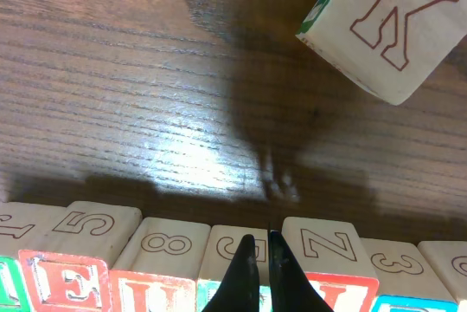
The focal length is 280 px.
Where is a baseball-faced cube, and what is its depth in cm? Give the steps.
Location: (67, 277)
Endpoints: (26, 281), (108, 281)
Span in the image = 108 - 26 = 82 px
Real span ≈ 2.9 cm
Depth = focal length · real span / span in the image = 280 · 2.9 / 82 = 9.9 cm
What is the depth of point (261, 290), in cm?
9.4
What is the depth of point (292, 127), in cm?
10.4
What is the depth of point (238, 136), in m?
0.106
